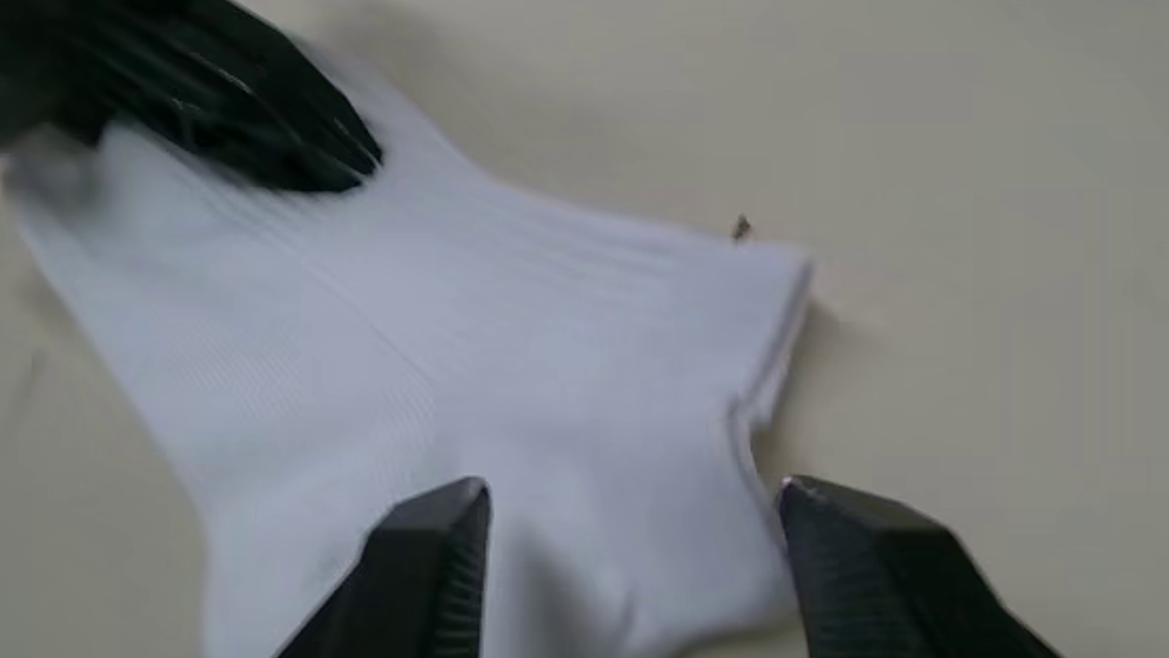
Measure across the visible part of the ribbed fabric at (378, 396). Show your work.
True size ≈ 10.6 cm
Edges: (182, 480), (735, 244)
Size in the image = √((735 - 182)² + (480 - 244)²) = 601 px
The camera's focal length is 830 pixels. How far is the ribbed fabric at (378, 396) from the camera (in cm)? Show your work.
Depth = focal length × true size / size in the image = 830 × 10.6 / 601 = 14.6 cm
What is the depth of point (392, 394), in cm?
14.1
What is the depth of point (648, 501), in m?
0.11
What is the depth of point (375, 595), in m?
0.07
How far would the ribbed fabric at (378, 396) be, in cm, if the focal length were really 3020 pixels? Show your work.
Depth = focal length × true size / size in the image = 3020 × 10.6 / 601 = 53.3 cm
